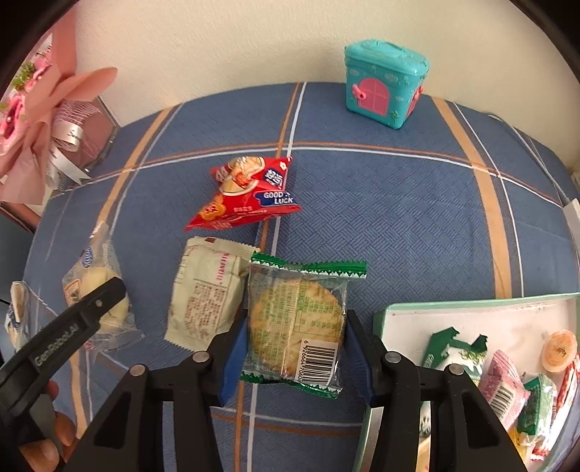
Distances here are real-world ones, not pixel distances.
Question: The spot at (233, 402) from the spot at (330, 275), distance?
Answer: 4.4 inches

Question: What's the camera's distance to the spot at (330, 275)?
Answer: 4.6 inches

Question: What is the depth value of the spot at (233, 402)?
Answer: 5.1 inches

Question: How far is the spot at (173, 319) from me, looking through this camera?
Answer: 5.6 inches

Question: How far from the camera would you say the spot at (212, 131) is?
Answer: 8.8 inches

